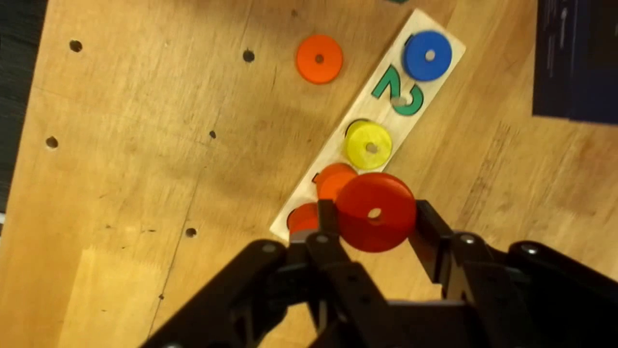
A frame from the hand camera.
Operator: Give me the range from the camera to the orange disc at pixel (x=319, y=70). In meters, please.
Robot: about 0.282m
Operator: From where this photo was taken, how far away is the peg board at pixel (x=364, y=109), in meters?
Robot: about 0.291m
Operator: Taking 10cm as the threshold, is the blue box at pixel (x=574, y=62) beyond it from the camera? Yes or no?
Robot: yes
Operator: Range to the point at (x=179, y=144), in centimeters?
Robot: about 29.8cm
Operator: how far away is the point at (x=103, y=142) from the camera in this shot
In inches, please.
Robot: about 11.5in
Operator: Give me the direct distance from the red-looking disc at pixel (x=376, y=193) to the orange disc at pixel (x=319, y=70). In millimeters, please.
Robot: about 157mm
